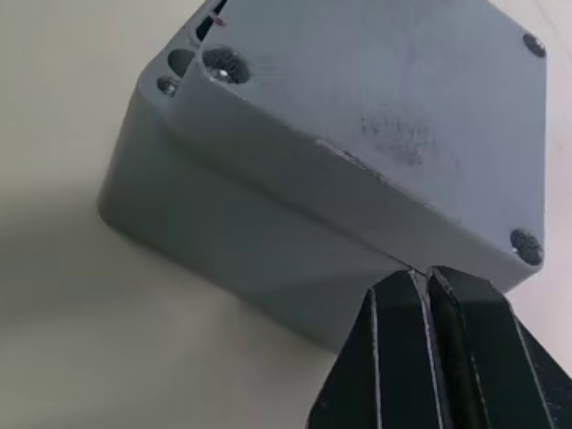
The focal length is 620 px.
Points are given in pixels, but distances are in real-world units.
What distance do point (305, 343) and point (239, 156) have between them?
0.05 meters

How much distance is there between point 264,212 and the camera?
0.12 meters

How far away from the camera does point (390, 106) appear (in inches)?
4.64

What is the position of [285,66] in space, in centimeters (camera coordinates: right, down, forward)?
(0.0, -2.6, 11.1)

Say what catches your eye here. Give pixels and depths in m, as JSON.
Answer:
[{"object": "box", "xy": [258, 253], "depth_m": 0.126}]

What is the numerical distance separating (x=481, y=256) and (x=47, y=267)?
0.08m

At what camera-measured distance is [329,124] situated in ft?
0.35

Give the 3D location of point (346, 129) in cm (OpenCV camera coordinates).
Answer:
(1.1, -1.5, 10.8)

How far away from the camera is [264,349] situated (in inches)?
5.41

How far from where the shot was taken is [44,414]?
0.11 m

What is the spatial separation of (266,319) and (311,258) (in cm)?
2.6

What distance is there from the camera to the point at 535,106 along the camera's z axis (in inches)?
5.67

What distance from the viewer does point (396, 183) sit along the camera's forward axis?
106 millimetres

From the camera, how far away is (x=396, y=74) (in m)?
0.12

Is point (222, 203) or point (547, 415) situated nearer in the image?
point (547, 415)

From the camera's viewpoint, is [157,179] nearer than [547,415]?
No

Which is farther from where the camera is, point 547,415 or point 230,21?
point 230,21
